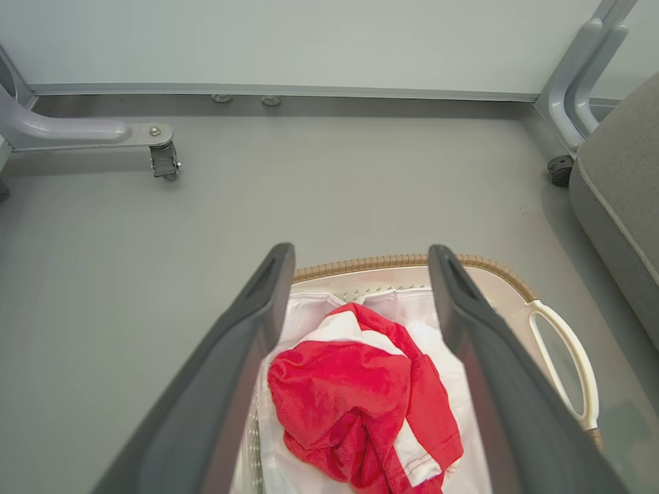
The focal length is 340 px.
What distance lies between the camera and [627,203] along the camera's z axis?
419 mm

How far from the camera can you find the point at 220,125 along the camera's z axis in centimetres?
62.6

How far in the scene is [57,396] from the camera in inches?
15.01

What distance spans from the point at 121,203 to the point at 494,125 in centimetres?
74.0

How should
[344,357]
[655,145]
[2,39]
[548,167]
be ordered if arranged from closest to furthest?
[344,357] < [655,145] < [2,39] < [548,167]

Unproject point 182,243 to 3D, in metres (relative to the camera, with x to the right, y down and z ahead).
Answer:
(-0.210, -0.006, 0.493)

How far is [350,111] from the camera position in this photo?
688 millimetres

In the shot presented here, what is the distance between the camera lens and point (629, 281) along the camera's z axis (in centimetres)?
44.2

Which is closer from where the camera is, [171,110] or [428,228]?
[428,228]

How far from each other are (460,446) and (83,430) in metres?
0.39

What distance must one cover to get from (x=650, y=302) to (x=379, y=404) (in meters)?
0.42

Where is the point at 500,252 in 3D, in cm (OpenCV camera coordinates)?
(28.1, 0.8, 53.2)

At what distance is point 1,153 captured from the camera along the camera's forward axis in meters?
0.44

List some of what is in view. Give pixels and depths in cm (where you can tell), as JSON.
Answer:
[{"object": "caster", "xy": [163, 158], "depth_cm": 50.7}, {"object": "white basket", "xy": [558, 343]}]

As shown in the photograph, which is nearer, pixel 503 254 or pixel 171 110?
pixel 503 254

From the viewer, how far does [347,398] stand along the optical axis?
10.87 inches

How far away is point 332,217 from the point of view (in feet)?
1.77

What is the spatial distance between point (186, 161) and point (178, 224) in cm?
13.0
